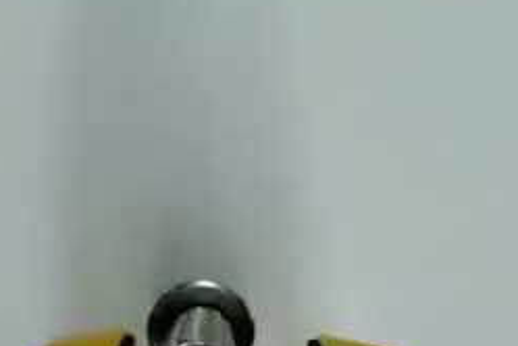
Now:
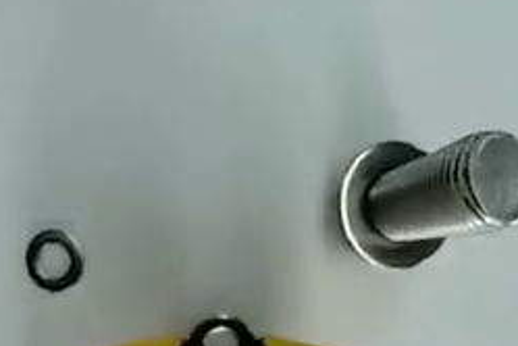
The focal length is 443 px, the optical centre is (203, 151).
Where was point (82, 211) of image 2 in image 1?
out of view
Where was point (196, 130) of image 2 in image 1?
[54, 256]
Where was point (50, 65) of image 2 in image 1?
out of view
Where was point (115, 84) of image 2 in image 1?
out of view
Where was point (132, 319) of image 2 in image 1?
out of view
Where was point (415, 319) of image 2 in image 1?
out of view
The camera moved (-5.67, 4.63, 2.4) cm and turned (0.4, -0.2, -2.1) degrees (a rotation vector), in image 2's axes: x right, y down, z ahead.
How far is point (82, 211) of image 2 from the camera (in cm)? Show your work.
Match in image 1: out of view, so can't triangulate
Depth by eye ≈ 13.2 cm
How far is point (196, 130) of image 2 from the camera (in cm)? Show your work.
Match in image 1: (54, 256)
Lens distortion: too large to triangulate
Depth by eye ≈ 13.7 cm
